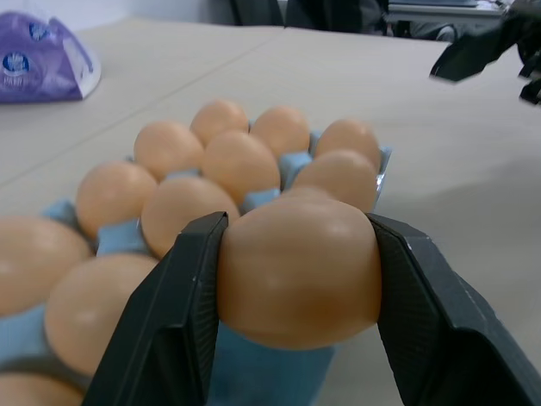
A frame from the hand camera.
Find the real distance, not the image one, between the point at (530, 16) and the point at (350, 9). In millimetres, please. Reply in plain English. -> The distance of the point at (530, 16) from the point at (350, 9) is about 806 millimetres.
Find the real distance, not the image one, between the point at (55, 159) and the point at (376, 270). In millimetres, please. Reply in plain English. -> The distance of the point at (55, 159) from the point at (376, 270) is about 310 millimetres.
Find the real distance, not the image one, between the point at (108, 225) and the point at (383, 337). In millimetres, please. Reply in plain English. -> The distance of the point at (108, 225) from the point at (383, 337) is about 129 millimetres.
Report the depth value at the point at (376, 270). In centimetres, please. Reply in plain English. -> The camera is separated from the point at (376, 270) by 8 centimetres.
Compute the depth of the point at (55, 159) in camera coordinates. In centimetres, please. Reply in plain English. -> Measured from the camera, the point at (55, 159) is 30 centimetres away.
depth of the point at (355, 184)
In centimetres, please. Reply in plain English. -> Looking through the camera, the point at (355, 184) is about 18 centimetres away.
